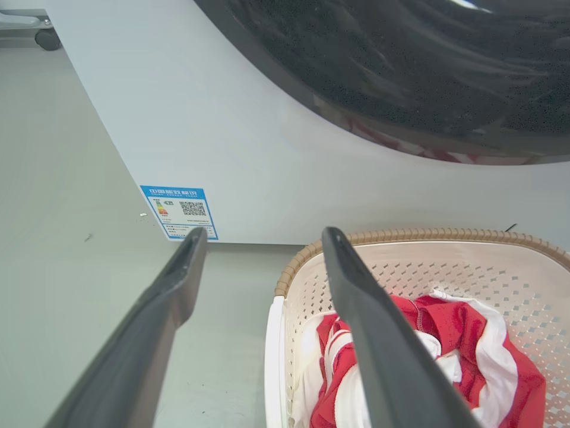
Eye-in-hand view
The photo places the point at (2, 161) at a depth of 49.5 cm.
Seen from the camera, the point at (69, 287) lies at a depth of 36.3 cm.
The camera sees the point at (325, 321) at a depth of 31.4 cm.
The z-distance from the camera to the point at (235, 103) is 21.7 cm.
A string stretched from the point at (325, 321) to the point at (15, 106) would measure 80.9 cm.
From the viewpoint of this photo, the point at (567, 180) is 27.6 cm away.
